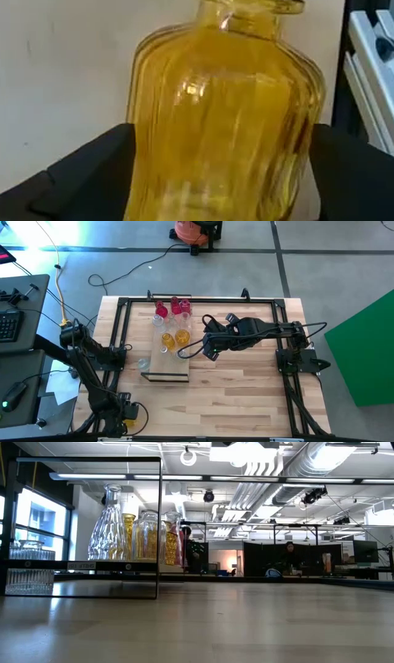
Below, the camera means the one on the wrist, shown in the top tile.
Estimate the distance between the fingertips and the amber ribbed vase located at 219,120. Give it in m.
0.015m
